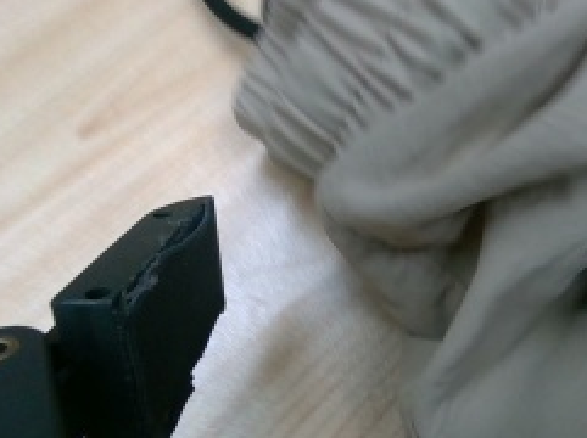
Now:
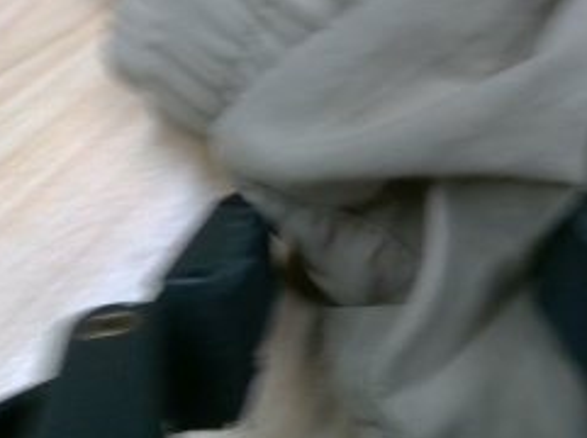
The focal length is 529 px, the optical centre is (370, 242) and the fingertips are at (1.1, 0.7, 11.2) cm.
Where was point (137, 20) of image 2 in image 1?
[263, 81]
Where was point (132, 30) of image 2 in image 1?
[259, 90]
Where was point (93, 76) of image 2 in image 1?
[219, 115]
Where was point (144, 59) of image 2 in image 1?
[268, 115]
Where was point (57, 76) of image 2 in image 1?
[189, 114]
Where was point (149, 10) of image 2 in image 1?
[275, 76]
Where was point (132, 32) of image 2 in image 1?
[259, 92]
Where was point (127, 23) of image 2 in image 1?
[254, 82]
